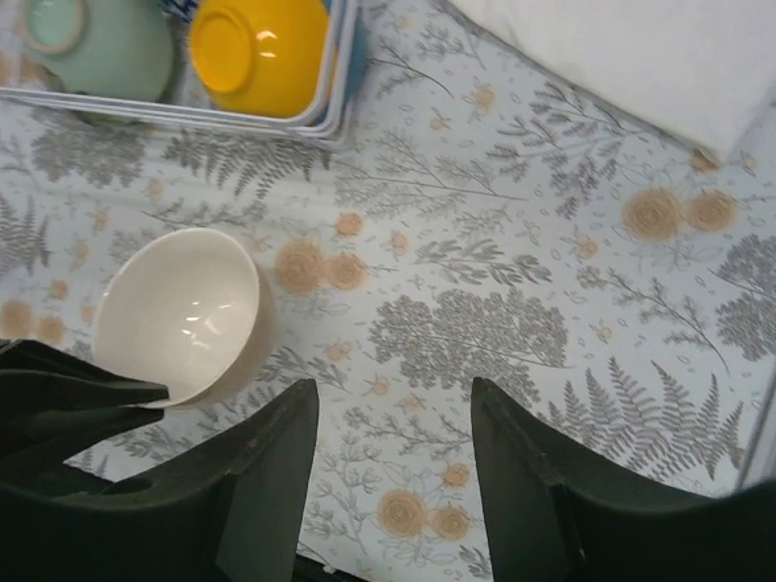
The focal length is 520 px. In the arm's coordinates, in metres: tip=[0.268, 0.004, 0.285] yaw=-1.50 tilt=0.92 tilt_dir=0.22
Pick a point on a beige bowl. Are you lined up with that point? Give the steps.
Beige bowl: at (184, 318)
Spot straight below the gripper: (463, 358)
Offset right in the picture ≈ -0.186 m
Offset up in the picture ≈ 0.030 m
Picture right, in the arm's axes = (cos(yaw), sin(yaw)) = (cos(-1.50), sin(-1.50)) = (0.071, -0.997)
Picture up, in the arm's axes = (-sin(yaw), cos(yaw)) = (0.997, 0.071)
Move = offset right × picture right + offset up × picture up = -0.186 × (0.071, -0.997) + 0.030 × (0.997, 0.071) = (0.017, 0.188) m
Target = tip + move = (0.268, 0.004) + (0.017, 0.188) = (0.285, 0.192) m
Length of the move = √(0.017² + 0.188²) = 0.189 m
Lined up (within 0.02 m)? 0.189 ≥ 0.02, so no
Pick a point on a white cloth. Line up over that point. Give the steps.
White cloth: at (696, 66)
Spot straight below the gripper: (463, 358)
Offset right in the picture ≈ 0.167 m
Offset up in the picture ≈ 0.209 m
Picture right, in the arm's axes = (cos(yaw), sin(yaw)) = (cos(-1.50), sin(-1.50)) = (0.071, -0.997)
Picture up, in the arm's axes = (-sin(yaw), cos(yaw)) = (0.997, 0.071)
Move = offset right × picture right + offset up × picture up = 0.167 × (0.071, -0.997) + 0.209 × (0.997, 0.071) = (0.220, -0.152) m
Target = tip + move = (0.268, 0.004) + (0.220, -0.152) = (0.488, -0.148) m
Length of the move = √(0.220² + (-0.152)²) = 0.267 m
Already lined up (within 0.02 m)? 0.267 ≥ 0.02, so no
